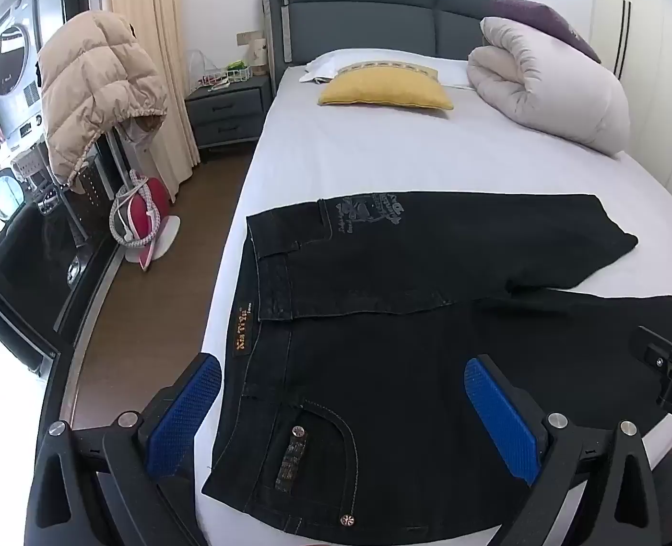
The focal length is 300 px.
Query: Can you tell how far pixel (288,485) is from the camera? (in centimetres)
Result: Pixel (288,485) sits about 19.3 centimetres away.
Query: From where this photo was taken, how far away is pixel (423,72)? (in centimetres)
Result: 89.5 centimetres.
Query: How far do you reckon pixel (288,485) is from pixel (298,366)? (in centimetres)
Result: Roughly 11.5 centimetres.
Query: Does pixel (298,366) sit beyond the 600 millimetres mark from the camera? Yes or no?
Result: no
